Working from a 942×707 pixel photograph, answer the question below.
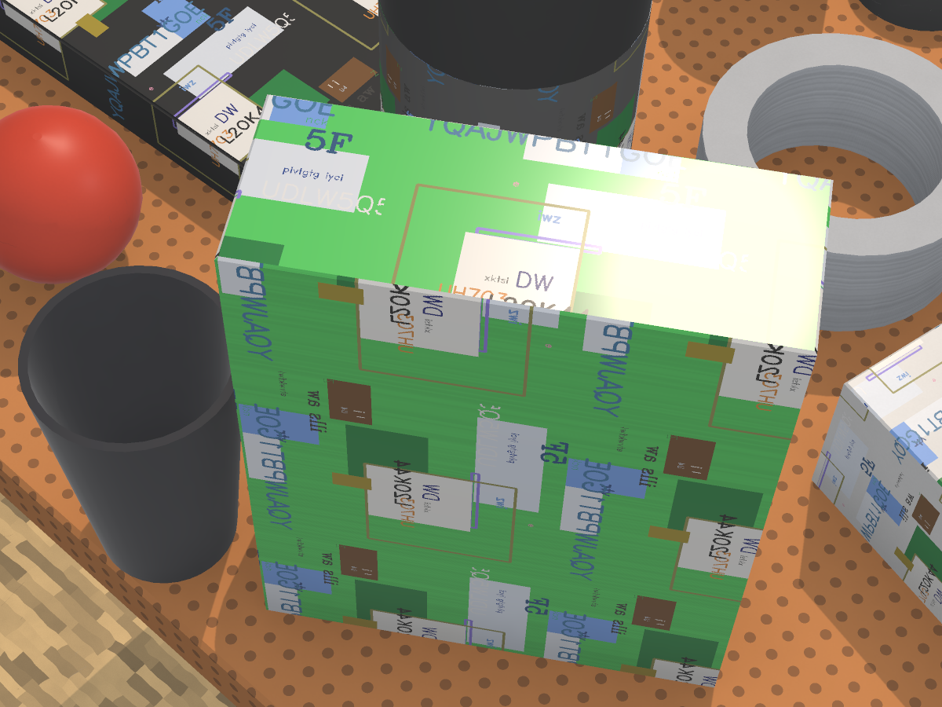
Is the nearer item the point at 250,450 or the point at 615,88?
the point at 250,450

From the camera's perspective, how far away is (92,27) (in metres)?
0.766

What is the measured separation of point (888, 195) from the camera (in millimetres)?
764

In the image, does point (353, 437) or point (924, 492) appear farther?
point (924, 492)

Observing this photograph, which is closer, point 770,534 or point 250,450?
point 250,450

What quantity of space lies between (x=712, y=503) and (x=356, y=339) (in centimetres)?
11.6

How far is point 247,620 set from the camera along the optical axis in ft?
2.142

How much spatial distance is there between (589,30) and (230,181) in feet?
0.715

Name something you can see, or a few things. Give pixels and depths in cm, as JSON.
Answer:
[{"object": "cup", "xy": [139, 388], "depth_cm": 64.7}]

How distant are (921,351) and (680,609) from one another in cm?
12.6

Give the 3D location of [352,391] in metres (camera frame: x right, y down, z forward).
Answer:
(-0.033, 0.011, 0.529)

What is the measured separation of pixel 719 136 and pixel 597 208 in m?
0.229

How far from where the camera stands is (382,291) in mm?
487

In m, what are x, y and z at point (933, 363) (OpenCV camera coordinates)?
(0.156, 0.003, 0.640)

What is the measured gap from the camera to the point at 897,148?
0.759 m

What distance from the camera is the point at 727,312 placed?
1.582 ft

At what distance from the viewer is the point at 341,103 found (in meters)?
0.747

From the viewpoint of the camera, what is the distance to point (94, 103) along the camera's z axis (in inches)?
30.70
